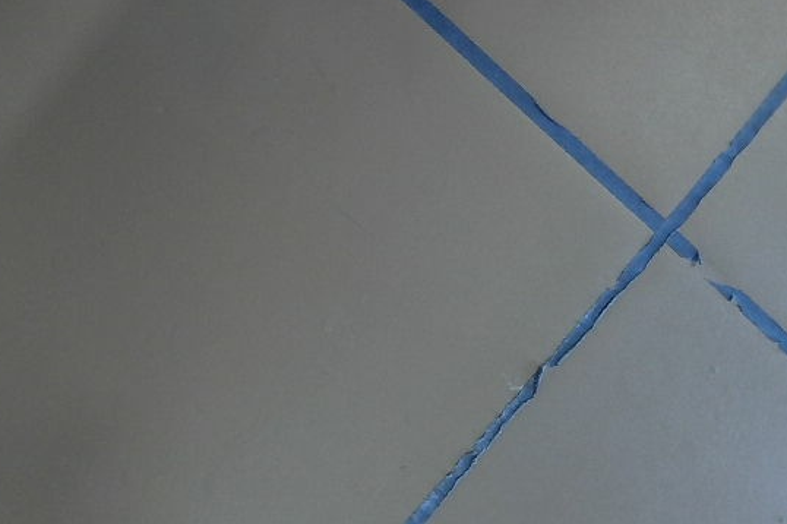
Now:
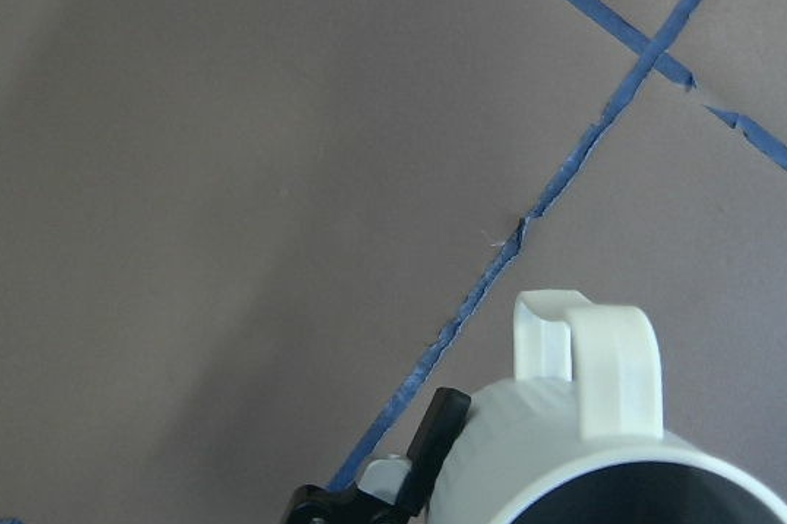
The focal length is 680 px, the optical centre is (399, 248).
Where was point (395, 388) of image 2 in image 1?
[412, 510]
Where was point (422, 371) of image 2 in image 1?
[437, 496]
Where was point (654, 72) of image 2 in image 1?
[666, 247]
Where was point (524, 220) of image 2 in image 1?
[541, 368]
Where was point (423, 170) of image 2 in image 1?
[455, 317]
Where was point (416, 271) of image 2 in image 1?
[440, 407]
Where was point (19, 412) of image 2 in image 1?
[61, 511]
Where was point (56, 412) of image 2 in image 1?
[96, 513]
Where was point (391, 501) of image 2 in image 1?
out of view
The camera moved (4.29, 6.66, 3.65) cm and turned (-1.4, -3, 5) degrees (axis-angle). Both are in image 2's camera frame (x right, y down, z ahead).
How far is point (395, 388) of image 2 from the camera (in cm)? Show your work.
Match in image 1: (412, 510)
Lens distortion: small
Corrected for the turn = (412, 510) rotated by (1.4, 3, -5) degrees = (469, 488)
Disparity in y = 488 - 388 = 100 px
Pixels from centre = 488 - 248 = 240 px
Depth = (focal length · move down - pixels from centre · move ahead) / disparity = (680 · 6.66 - 240 · 3.65) / 100 = (4528.8 - 876) / 100 = 3652.8 / 100 = 36.5 cm
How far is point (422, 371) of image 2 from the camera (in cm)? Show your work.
Match in image 1: (437, 496)
Lens distortion: small
Corrected for the turn = (437, 496) rotated by (1.4, 3, -5) degrees = (493, 473)
Disparity in y = 473 - 371 = 102 px
Pixels from centre = 473 - 248 = 225 px
Depth = (focal length · move down - pixels from centre · move ahead) / disparity = (680 · 6.66 - 225 · 3.65) / 102 = (4528.8 - 821.25) / 102 = 3707.55 / 102 = 36.3 cm
